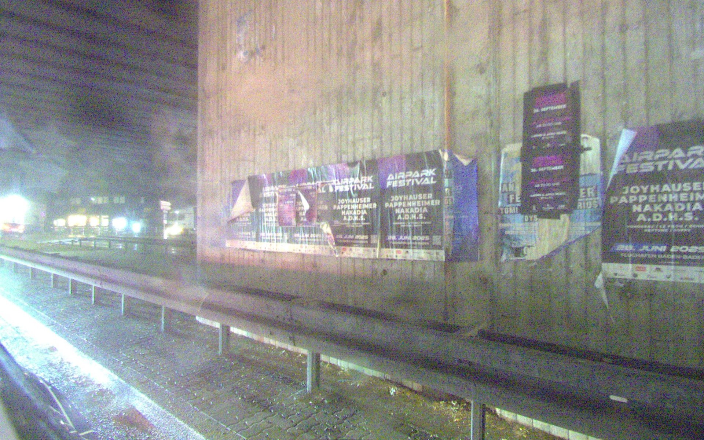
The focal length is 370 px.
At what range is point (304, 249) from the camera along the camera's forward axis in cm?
371

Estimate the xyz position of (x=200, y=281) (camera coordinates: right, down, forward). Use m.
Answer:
(-3.47, 1.46, 8.72)

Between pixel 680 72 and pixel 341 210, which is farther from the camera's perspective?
pixel 341 210

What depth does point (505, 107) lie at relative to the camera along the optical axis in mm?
2493

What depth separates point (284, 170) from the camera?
3.90 m

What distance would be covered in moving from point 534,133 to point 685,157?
765mm

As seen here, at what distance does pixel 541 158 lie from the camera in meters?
2.35

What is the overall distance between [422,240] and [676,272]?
1478 mm

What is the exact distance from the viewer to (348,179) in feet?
11.0

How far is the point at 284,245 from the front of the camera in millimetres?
3886

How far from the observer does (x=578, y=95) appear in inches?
86.1

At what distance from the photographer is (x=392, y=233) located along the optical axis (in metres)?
3.04

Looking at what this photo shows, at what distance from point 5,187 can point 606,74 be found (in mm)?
64068

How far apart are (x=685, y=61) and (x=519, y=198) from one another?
1.06 m

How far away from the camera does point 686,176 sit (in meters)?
1.91

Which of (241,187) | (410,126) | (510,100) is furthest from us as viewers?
(241,187)

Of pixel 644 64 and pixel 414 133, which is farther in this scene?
pixel 414 133

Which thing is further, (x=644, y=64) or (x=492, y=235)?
(x=492, y=235)

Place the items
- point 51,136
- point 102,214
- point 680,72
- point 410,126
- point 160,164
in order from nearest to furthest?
point 680,72, point 410,126, point 51,136, point 160,164, point 102,214

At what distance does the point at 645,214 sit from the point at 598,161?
37 centimetres

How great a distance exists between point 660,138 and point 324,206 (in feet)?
8.16

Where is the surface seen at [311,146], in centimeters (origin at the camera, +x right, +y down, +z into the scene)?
(-36, -71, 369)

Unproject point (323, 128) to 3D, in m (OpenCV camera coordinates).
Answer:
(-0.23, -0.86, 3.58)
